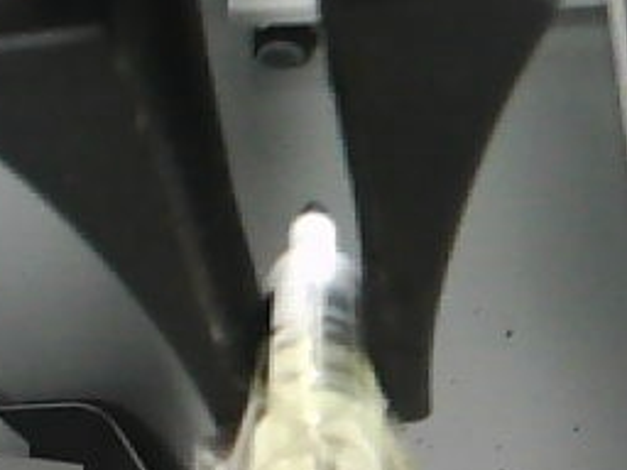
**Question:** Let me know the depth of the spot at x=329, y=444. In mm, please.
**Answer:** 125

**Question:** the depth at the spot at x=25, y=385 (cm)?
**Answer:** 112.6

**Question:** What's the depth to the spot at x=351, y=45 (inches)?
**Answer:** 4.2

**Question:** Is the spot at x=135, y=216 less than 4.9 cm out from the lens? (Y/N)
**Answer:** N

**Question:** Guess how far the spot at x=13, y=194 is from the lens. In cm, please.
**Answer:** 119.9

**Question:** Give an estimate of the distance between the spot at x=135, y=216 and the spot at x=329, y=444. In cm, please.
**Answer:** 3.1

